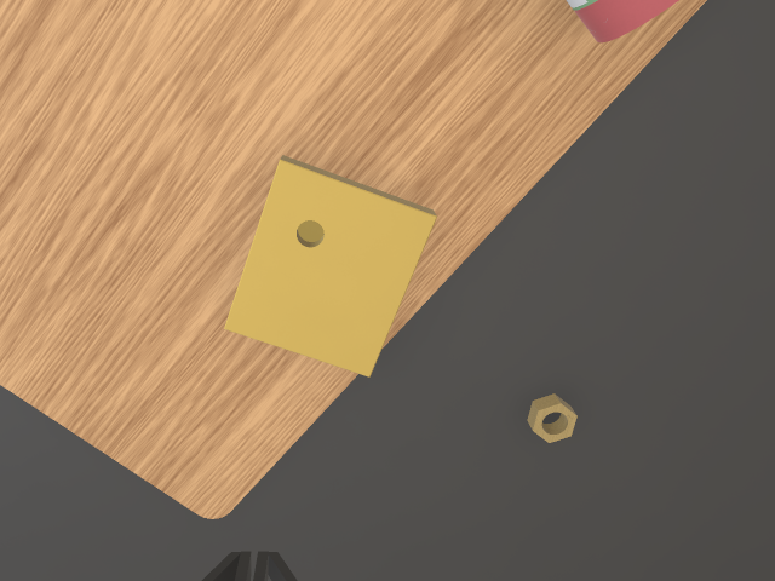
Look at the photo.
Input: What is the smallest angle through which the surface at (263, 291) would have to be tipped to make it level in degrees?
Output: 0°
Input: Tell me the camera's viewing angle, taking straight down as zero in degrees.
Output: 19°
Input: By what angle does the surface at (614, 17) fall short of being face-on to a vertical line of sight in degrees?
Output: 63°
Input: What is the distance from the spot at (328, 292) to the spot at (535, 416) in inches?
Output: 5 in
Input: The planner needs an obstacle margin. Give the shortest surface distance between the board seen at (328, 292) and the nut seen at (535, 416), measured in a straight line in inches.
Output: 3 in
